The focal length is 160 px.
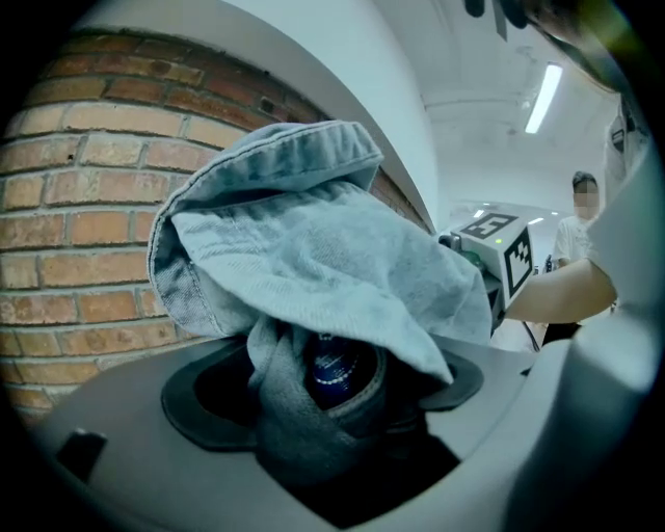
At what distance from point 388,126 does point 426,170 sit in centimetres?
97.5

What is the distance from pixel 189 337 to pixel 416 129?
139.9cm

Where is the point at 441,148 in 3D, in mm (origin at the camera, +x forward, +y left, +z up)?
(2133, -2053, 2092)

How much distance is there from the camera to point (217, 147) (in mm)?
204

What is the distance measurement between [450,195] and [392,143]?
3.142 m

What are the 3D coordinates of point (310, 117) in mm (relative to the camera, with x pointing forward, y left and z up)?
(331, 51, 387)

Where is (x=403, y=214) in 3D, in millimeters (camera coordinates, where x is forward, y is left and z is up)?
(1052, -542, 345)

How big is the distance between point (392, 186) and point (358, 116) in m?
0.560

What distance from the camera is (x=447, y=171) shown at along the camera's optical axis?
2.357 meters

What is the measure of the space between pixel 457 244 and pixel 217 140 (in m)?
0.393

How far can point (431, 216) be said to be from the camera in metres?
1.514

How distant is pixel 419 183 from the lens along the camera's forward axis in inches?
32.58

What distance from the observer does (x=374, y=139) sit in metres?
0.415

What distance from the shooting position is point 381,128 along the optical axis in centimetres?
36.4

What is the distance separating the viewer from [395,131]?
0.457 m

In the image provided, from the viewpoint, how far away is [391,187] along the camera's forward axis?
2.618 feet

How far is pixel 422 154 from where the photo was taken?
92.2 centimetres
